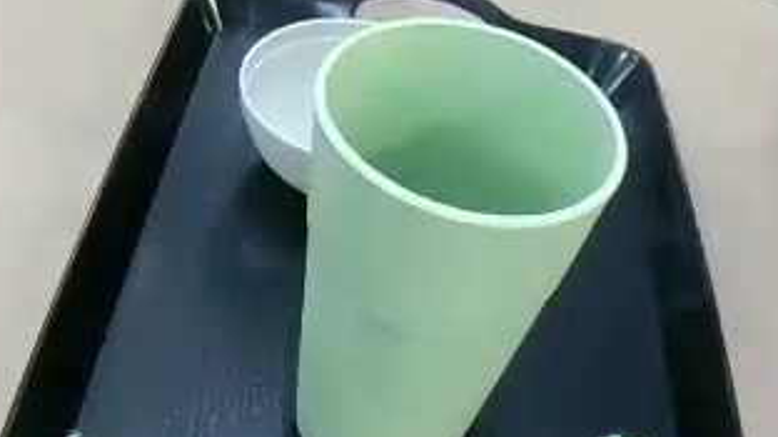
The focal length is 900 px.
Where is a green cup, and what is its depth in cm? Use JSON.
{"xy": [447, 248], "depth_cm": 21.9}
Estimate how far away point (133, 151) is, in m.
0.424
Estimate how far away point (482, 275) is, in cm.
22.7
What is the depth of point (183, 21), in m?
0.504
